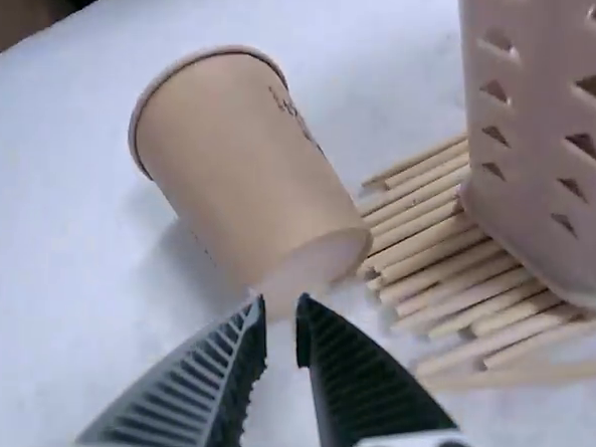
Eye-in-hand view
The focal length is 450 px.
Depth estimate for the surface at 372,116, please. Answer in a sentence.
The range from the camera to the surface at 372,116 is 8.6 inches.
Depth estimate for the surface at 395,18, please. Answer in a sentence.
The range from the camera to the surface at 395,18 is 9.7 inches.
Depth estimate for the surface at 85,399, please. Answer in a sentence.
The range from the camera to the surface at 85,399 is 7.6 inches.
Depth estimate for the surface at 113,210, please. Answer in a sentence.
The range from the camera to the surface at 113,210 is 9.5 inches.
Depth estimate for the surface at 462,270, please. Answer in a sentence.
The range from the camera to the surface at 462,270 is 6.4 inches.
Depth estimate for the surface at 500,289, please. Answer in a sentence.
The range from the camera to the surface at 500,289 is 6.1 inches.
